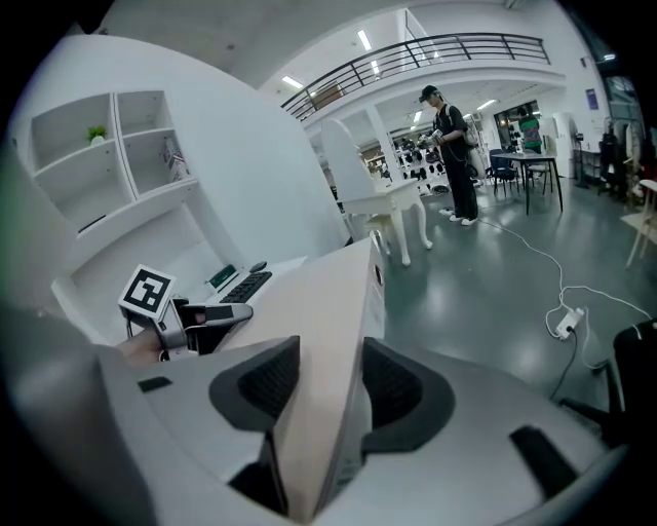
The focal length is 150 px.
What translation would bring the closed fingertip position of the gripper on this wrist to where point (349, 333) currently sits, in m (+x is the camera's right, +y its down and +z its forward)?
(0.021, 0.004, 0.011)

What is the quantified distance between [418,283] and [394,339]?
55.9 centimetres

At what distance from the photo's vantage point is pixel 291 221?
4.341ft

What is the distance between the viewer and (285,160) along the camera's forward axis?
1.368m

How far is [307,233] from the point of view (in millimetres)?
1520

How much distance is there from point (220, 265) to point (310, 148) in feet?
6.576

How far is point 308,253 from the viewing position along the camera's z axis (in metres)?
1.484

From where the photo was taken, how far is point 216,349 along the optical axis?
17.8cm

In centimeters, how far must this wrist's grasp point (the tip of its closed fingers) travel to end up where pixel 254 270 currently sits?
67.4

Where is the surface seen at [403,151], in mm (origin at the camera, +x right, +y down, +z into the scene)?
(1776, -2749, 3153)

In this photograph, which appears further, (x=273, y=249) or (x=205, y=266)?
(x=273, y=249)

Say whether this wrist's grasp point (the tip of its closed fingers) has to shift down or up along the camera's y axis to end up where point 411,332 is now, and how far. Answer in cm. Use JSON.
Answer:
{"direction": "down", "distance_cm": 39.2}

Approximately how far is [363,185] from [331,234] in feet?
2.539

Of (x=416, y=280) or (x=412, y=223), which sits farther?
(x=412, y=223)

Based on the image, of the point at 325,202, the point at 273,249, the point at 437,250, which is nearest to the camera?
the point at 273,249

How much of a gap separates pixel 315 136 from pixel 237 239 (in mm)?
4131

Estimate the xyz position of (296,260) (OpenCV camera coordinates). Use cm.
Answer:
(-14.1, -0.8, 59.8)

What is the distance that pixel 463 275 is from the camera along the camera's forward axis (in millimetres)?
1037

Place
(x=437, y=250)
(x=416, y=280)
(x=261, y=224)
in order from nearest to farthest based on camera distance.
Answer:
(x=261, y=224) → (x=416, y=280) → (x=437, y=250)

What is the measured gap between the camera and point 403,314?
1014 millimetres

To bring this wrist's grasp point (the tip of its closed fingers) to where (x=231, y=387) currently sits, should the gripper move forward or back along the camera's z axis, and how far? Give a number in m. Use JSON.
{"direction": "back", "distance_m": 0.062}

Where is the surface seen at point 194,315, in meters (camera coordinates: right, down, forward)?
(-0.188, 0.073, 0.165)

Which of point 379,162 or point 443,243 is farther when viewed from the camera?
point 379,162

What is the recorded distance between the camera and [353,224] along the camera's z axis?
7.223 ft

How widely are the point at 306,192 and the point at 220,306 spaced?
1666 millimetres

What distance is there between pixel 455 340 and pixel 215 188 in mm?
1504

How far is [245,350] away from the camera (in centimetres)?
7.8
